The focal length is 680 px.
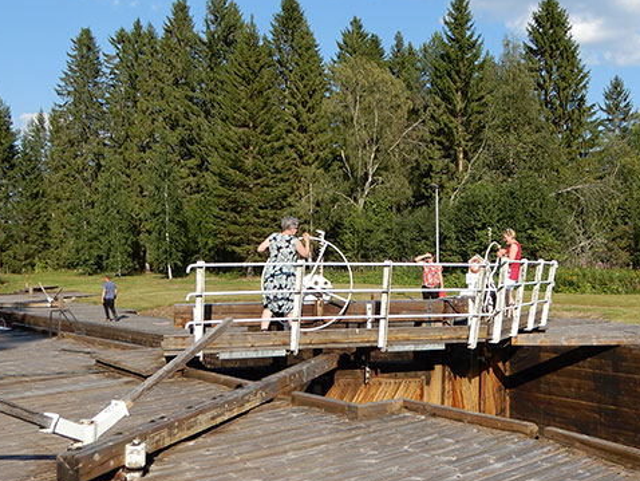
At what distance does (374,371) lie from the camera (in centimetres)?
1084

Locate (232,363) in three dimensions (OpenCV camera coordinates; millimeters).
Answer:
(-1379, 1965, 10961)

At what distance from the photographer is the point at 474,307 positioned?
10.1 m

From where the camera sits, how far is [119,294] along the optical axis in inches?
1608

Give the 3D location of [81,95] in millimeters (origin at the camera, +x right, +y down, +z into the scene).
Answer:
(-24245, -14736, 73227)

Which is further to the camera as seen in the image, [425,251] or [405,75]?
[405,75]

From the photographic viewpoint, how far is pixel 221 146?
171ft

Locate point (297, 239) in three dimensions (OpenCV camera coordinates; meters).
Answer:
(-0.28, -0.01, 9.11)

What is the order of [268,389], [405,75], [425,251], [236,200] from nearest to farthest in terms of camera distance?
[268,389], [425,251], [236,200], [405,75]

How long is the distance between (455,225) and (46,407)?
33794mm

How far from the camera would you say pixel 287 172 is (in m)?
51.8

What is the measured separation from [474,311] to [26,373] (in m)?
6.66

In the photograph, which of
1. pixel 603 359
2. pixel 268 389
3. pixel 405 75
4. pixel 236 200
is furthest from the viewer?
pixel 405 75

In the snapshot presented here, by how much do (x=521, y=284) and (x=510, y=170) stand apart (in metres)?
38.5

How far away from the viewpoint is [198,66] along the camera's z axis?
66571mm

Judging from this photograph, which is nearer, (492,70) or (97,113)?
(492,70)

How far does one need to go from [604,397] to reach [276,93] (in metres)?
47.7

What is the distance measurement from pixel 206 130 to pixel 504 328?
53732mm

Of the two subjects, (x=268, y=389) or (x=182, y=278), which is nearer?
(x=268, y=389)

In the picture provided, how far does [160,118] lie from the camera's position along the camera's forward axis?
2551 inches

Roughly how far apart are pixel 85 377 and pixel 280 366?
273 cm

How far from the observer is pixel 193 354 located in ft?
22.1

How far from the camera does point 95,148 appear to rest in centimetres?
7025
